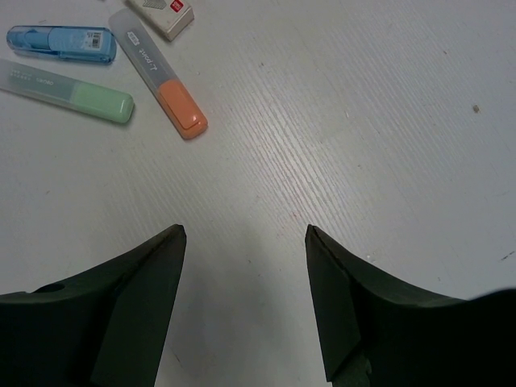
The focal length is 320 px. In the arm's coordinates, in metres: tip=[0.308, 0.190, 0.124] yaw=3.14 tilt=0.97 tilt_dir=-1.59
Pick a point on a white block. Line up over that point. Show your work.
White block: pixel (166, 12)
Spot straight below the gripper: (246, 230)
Error right in the picture ≈ -0.066 m
Error up in the picture ≈ 0.172 m
Picture right, in the arm's axes = (cos(yaw), sin(yaw)) = (cos(3.14), sin(3.14)) = (-1.000, 0.002)
Picture up, in the arm's axes = (-sin(yaw), cos(yaw)) = (-0.002, -1.000)
Move = error right × picture right + error up × picture up = -0.066 × (-1.000, 0.002) + 0.172 × (-0.002, -1.000) = (0.066, -0.172) m
Target = tip + move = (0.308, 0.190) + (0.066, -0.172) = (0.374, 0.018) m
Distance to move = √(0.066² + (-0.172)²) = 0.184 m
Lined up already (within 0.02 m)? 0.184 ≥ 0.02, so no
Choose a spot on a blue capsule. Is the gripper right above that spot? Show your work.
Blue capsule: pixel (61, 42)
Spot straight below the gripper: (246, 230)
Error right in the picture ≈ -0.150 m
Error up in the picture ≈ 0.149 m
Picture right, in the arm's axes = (cos(yaw), sin(yaw)) = (cos(3.14), sin(3.14)) = (-1.000, 0.002)
Picture up, in the arm's axes = (-sin(yaw), cos(yaw)) = (-0.002, -1.000)
Move = error right × picture right + error up × picture up = -0.150 × (-1.000, 0.002) + 0.149 × (-0.002, -1.000) = (0.150, -0.149) m
Target = tip + move = (0.308, 0.190) + (0.150, -0.149) = (0.458, 0.041) m
Distance to move = √(0.150² + (-0.149)²) = 0.211 m
Lined up (within 0.02 m)? 0.211 ≥ 0.02, so no
